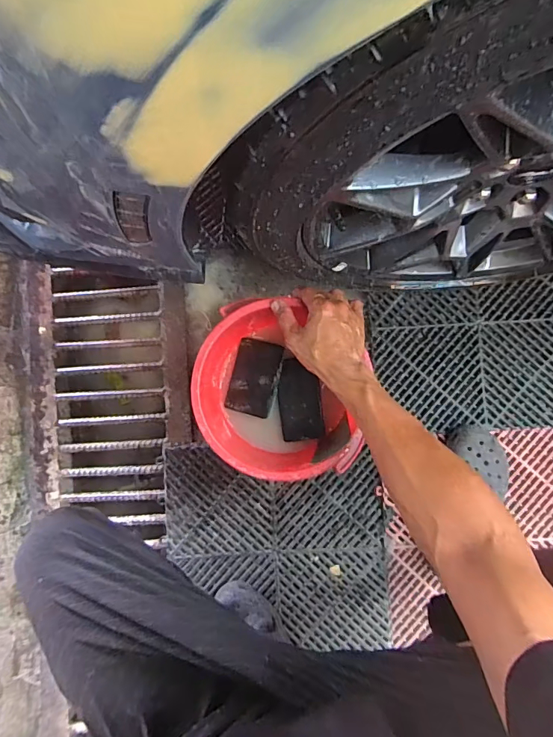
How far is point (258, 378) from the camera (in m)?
0.668
